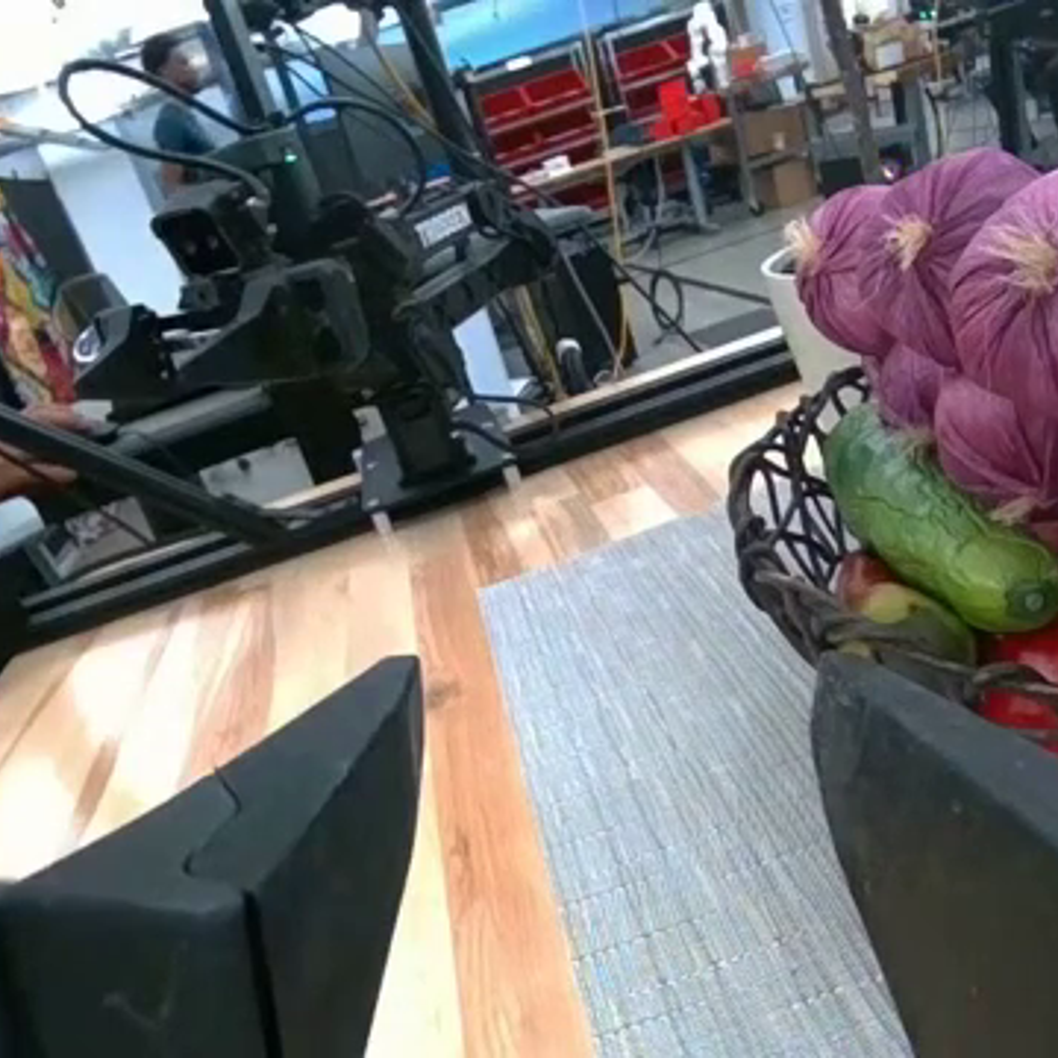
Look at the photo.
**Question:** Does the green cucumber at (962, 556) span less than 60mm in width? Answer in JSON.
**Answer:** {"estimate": true}

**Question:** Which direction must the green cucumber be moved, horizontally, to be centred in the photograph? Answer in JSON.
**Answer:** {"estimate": "left"}

